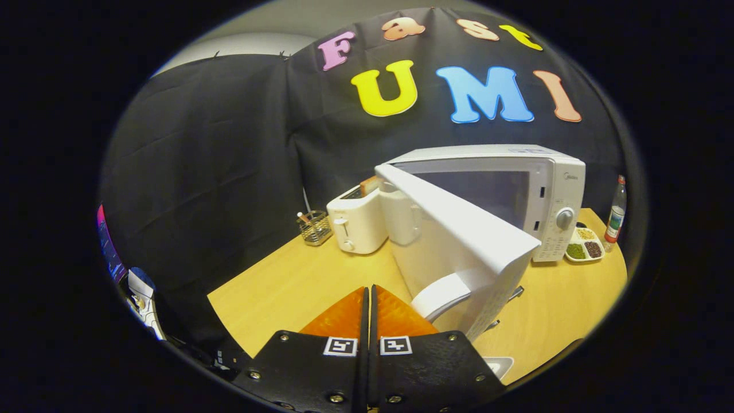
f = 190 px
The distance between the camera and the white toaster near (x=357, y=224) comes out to 450 millimeters.
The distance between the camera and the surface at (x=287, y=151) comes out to 923 millimeters.
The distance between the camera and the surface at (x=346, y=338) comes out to 73 millimeters.
